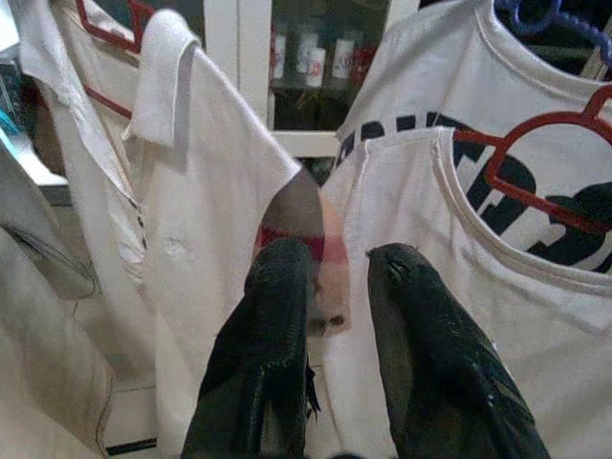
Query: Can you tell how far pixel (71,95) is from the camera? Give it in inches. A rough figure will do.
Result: It's about 14 in away.
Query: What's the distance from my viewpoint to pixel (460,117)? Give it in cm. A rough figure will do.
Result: I'd say 39 cm.
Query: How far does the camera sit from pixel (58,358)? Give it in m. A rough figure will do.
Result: Its depth is about 0.36 m.
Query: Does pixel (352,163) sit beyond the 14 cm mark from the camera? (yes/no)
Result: yes
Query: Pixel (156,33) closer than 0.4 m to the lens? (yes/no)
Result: yes
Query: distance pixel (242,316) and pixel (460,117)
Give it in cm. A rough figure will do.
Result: Close to 38 cm.
